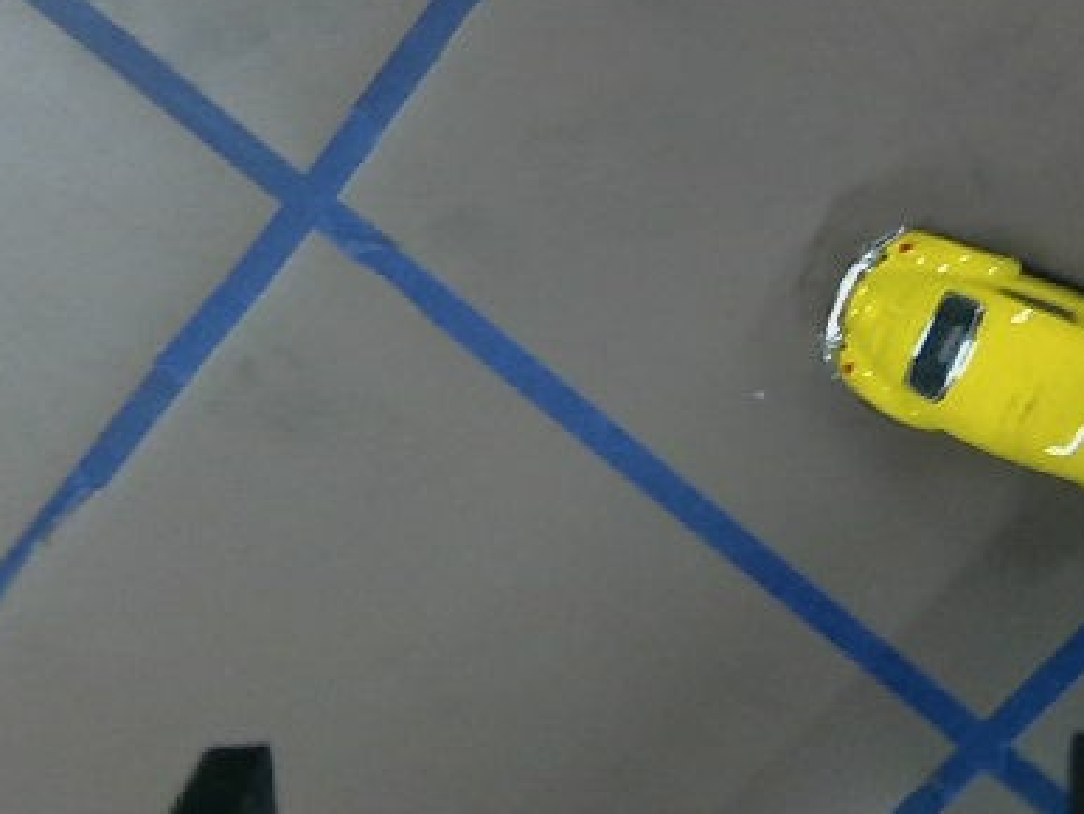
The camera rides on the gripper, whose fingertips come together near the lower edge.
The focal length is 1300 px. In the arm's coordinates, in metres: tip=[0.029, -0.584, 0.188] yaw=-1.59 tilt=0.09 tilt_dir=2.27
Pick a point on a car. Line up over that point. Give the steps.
Car: at (950, 338)
Going straight down, the gripper lands at: (662, 408)
Gap right in the picture ~ 0.068 m
Gap up in the picture ~ 0.025 m
Picture right, in the arm's axes = (cos(yaw), sin(yaw)) = (cos(-1.59), sin(-1.59)) = (-0.019, -1.000)
Picture up, in the arm's axes = (-sin(yaw), cos(yaw)) = (1.000, -0.019)
Move = gap right * picture right + gap up * picture up = 0.068 * (-0.019, -1.000) + 0.025 * (1.000, -0.019) = (0.024, -0.068) m
Goal = tip + move = (0.029, -0.584) + (0.024, -0.068) = (0.053, -0.652) m
Distance to move = sqrt(0.024**2 + (-0.068)**2) = 0.072 m
Lined up to begin with (within 0.02 m)? 0.072 >= 0.02, so no
